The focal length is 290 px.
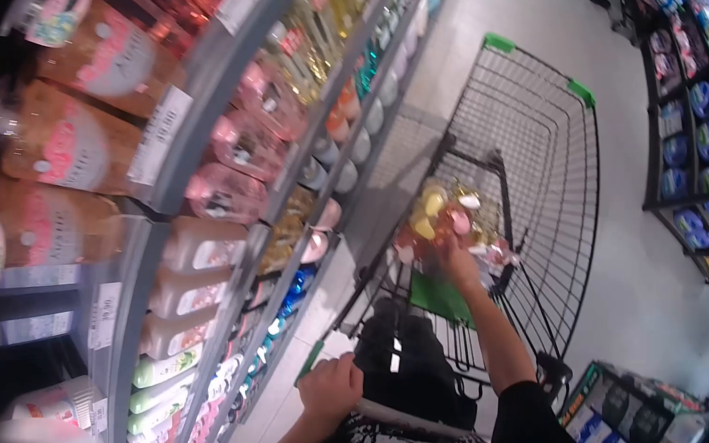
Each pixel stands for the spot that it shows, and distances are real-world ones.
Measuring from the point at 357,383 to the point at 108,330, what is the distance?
0.35 m

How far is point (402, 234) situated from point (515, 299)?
1.341 ft

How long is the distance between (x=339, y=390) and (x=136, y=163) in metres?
0.36

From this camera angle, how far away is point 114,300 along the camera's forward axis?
238mm

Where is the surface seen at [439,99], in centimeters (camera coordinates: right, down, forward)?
(44.0, -60.4, 131.8)

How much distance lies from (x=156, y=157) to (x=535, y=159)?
0.98 metres

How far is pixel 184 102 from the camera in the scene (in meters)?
0.23

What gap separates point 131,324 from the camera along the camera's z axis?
0.26 m

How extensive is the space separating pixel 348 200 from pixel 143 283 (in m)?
0.96

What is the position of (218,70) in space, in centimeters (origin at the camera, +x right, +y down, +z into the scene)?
(-13.9, -15.8, 24.8)

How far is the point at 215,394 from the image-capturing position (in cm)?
80.0

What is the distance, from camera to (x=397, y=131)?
1.29m

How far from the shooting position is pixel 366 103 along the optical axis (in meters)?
0.91

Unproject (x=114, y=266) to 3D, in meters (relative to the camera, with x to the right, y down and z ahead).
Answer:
(-0.290, 0.060, 0.261)

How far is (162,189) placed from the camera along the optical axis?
24.5 centimetres

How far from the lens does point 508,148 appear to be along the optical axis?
0.82 meters

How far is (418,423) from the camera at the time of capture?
371 millimetres
